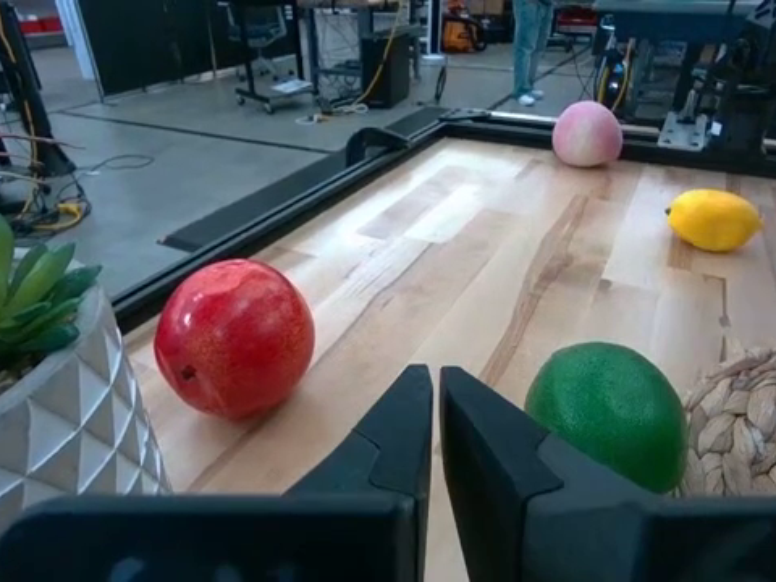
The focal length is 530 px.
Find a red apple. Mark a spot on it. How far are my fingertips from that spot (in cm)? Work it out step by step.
Where the fingertips would meet: at (436, 389), depth ~ 11.0 cm
Red apple: at (235, 337), depth ~ 25.0 cm
Ahead = object depth - fingertip depth = 25.0 - 11.0 = 14.0 cm
Right of the fingertips ~ -8.3 cm
Down from the fingertips ~ 0.0 cm
Distance = sqrt(ahead**2 + right**2 + down**2) = sqrt(14.0**2 + (-8.3)**2 + 0.0**2) = 16.3 cm
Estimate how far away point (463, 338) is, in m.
0.349
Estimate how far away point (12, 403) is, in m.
0.140
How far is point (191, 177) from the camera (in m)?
3.306
